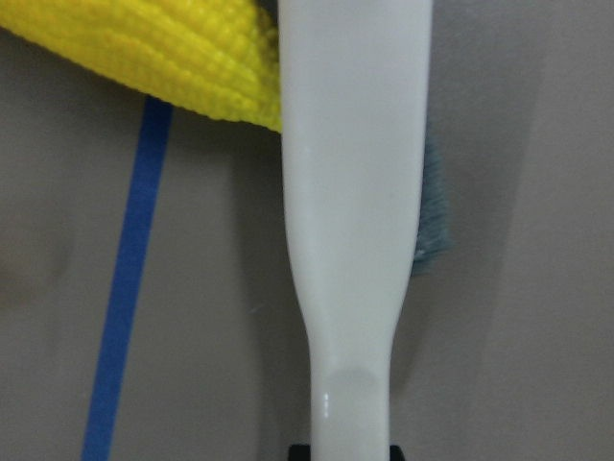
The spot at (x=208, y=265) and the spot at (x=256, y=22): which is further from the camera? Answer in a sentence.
Between the spot at (x=256, y=22) and the spot at (x=208, y=265), the one that lies farther from the camera is the spot at (x=208, y=265).
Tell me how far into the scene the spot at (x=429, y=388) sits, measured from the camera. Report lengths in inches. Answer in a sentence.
As far as I can tell, the spot at (x=429, y=388) is 6.6 inches from the camera.
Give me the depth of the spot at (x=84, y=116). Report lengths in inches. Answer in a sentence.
The range from the camera to the spot at (x=84, y=116) is 6.2 inches.
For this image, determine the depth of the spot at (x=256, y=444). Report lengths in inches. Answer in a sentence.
Along the camera's viewing axis, the spot at (x=256, y=444) is 6.6 inches out.
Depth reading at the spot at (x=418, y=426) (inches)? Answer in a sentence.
The spot at (x=418, y=426) appears at a camera distance of 6.6 inches.
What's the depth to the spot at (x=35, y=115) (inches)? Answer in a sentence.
The distance from the camera to the spot at (x=35, y=115) comes out to 6.1 inches.
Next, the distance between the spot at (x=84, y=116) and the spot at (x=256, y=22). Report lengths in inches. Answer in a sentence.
The real-world distance between the spot at (x=84, y=116) and the spot at (x=256, y=22) is approximately 2.9 inches.
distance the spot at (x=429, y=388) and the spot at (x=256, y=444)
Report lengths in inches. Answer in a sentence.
The spot at (x=429, y=388) and the spot at (x=256, y=444) are 2.7 inches apart.
